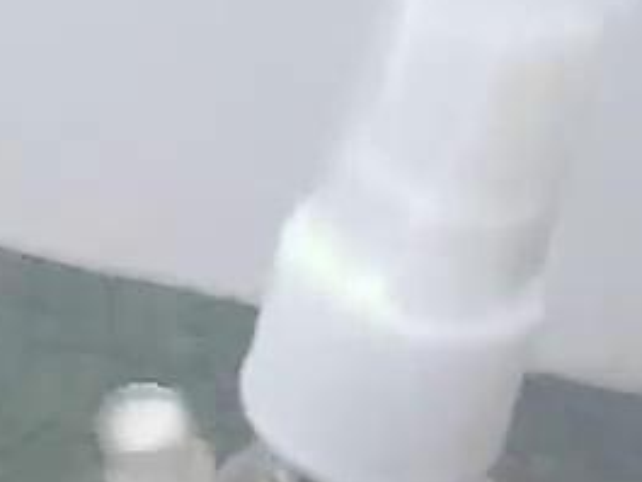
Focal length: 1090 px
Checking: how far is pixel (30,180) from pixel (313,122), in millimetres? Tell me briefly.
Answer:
Pixel (313,122) lies at a distance from pixel (30,180) of about 129 mm.
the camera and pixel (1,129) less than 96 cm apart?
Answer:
yes
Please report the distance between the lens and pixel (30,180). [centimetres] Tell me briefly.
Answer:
From the viewpoint of this photo, pixel (30,180) is 46.9 cm away.
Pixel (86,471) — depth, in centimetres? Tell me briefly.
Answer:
Pixel (86,471) sits 39.4 cm from the camera.
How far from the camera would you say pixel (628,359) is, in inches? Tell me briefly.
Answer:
The depth of pixel (628,359) is 17.7 in.
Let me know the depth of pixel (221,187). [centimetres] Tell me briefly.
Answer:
From the lens, pixel (221,187) is about 44.9 cm away.
